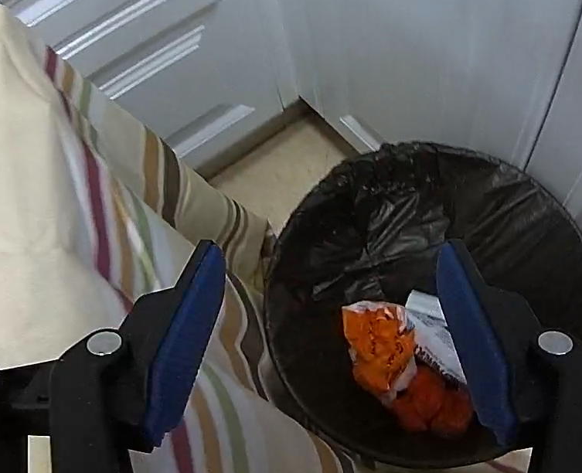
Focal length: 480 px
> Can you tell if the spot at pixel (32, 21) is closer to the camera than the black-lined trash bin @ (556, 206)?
no
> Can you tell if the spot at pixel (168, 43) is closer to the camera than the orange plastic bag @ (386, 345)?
no
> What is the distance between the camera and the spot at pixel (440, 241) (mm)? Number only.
425
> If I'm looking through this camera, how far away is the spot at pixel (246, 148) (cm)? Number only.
79.9
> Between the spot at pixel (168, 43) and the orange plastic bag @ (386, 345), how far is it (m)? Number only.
0.435
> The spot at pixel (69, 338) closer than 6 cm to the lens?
no
